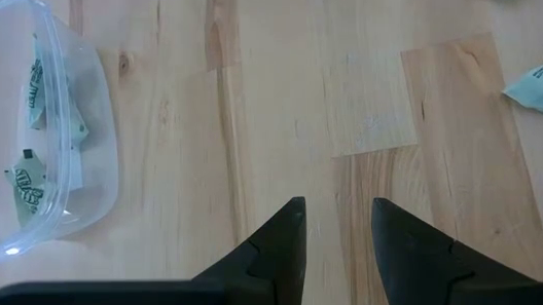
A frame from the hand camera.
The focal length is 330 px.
The off-center distance of the green packet at (x=26, y=175) from the gripper centerline is 0.185 m to the left.
From the hand's current position, the wider bin at (x=31, y=124) is to the left.
For the fingertips to be even with the wider bin at (x=31, y=124), the arm must advance 0.113 m.
